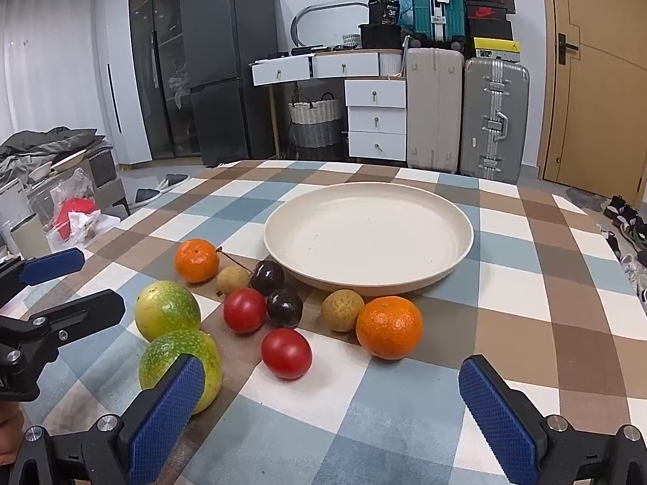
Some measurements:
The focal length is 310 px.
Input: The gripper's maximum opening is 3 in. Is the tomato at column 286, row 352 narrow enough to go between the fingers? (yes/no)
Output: yes
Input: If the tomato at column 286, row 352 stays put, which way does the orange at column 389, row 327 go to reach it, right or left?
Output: left
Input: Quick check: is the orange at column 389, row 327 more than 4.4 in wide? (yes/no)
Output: no
